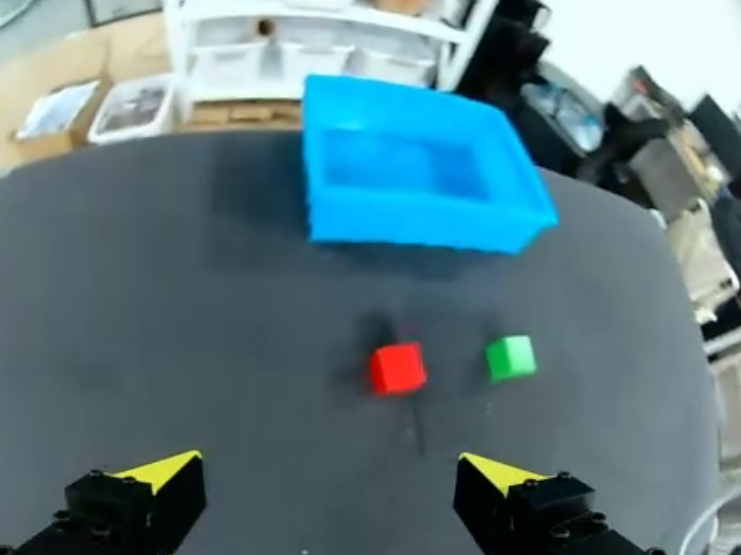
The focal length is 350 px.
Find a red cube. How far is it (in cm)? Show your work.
Pixel: (398, 370)
Endpoints: (394, 346), (401, 393)
Apparent span = √((401 − 394)² + (393 − 346)²) = 48 px
True span ≈ 3.3 cm
Depth = focal length × true span ÷ apparent span = 350 × 3.3 ÷ 48 = 24.1 cm
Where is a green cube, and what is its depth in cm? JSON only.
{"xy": [510, 355], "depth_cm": 25.6}
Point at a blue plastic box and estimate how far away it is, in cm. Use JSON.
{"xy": [411, 166], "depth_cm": 34.3}
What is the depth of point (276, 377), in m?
0.250
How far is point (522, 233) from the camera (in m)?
0.286
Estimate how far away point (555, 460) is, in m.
0.263
